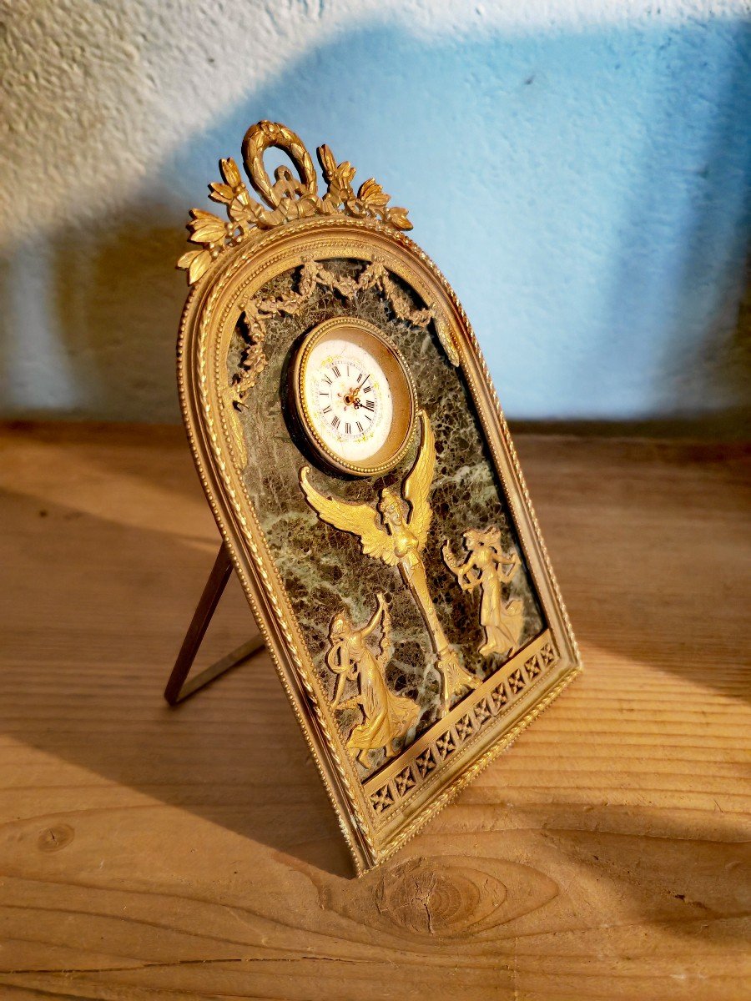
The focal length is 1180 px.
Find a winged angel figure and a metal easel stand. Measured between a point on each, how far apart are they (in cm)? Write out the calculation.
Winged angel figure: at (401, 545), depth ≈ 33.0 cm
Metal easel stand: at (199, 632), depth ≈ 34.9 cm
Offset across the image ≈ 6.5 cm
Depth offset = 34.9 - 33.0 = 1.9 cm
Straight-line distance = sqrt(offset across the image^2 + depth offset^2) = sqrt(6.5^2 + 1.9^2) = 6.8 cm
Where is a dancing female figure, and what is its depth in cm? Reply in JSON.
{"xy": [370, 684], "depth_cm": 31.6}
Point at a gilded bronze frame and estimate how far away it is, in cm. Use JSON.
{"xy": [239, 519], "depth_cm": 29.2}
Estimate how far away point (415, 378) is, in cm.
34.2
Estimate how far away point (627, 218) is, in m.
0.448
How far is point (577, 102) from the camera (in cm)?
42.1
